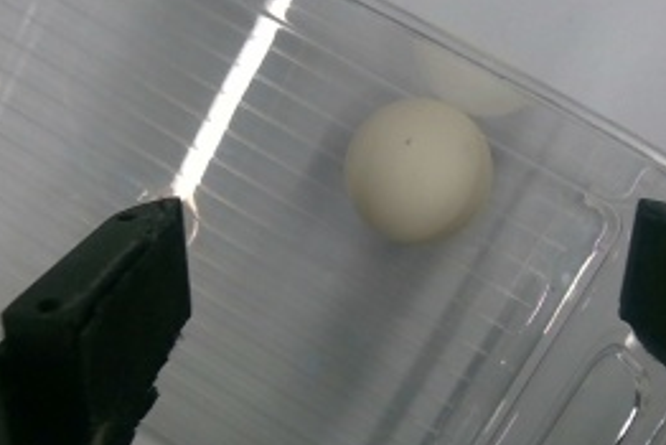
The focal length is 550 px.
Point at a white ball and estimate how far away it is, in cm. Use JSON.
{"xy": [418, 169], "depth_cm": 13.5}
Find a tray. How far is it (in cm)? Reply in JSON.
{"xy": [49, 80], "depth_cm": 18.9}
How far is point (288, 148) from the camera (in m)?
0.180
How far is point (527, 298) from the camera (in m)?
0.175
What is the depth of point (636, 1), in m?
0.164
